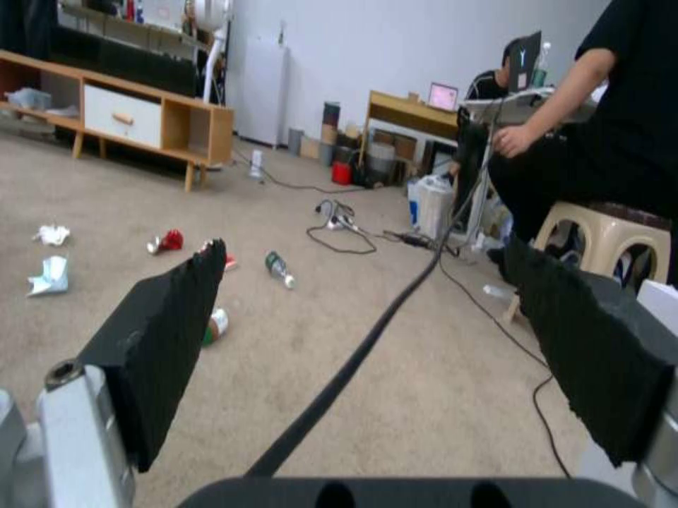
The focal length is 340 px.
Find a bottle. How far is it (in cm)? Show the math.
Pixel: (276, 267)
Edges: (269, 253), (290, 288)
Apparent span = sqrt((290 - 269)**2 + (288 - 253)**2) = 41 px
Physical span ~ 14.3 cm
Depth = focal length * physical span / apparent span = 340 * 14.3 / 41 = 118.6 cm
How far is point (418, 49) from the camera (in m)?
4.608
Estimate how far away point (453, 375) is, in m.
1.028
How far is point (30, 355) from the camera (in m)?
0.717
